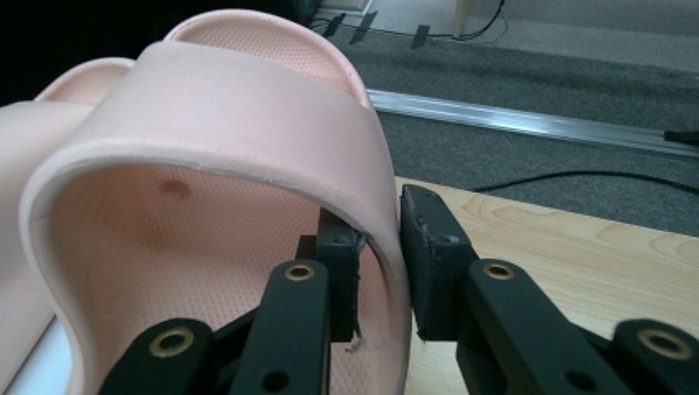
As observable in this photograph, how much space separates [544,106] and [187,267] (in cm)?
131.2

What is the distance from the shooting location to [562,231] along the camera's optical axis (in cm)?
34.2

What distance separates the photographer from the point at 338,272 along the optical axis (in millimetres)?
78

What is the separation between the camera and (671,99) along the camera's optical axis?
3.711 ft

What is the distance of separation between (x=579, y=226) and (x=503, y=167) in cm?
82.5

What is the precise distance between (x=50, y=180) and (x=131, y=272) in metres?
0.073

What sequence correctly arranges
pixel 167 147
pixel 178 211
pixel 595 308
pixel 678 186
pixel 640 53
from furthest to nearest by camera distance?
pixel 640 53
pixel 678 186
pixel 595 308
pixel 178 211
pixel 167 147

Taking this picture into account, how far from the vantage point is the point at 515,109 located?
120.8 cm

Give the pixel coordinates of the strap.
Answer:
(249, 107)

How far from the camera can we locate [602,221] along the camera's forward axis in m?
0.340

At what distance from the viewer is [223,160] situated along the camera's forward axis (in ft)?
0.237

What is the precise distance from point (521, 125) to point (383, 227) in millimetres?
1243

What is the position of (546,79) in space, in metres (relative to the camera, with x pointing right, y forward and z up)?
(0.693, 1.249, 0.412)

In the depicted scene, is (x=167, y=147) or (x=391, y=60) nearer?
(x=167, y=147)

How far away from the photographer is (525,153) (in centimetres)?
112.4

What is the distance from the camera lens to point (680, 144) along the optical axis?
1.054 m

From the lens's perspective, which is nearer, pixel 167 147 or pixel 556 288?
pixel 167 147

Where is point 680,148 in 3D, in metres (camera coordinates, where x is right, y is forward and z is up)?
(0.976, 1.049, 0.142)
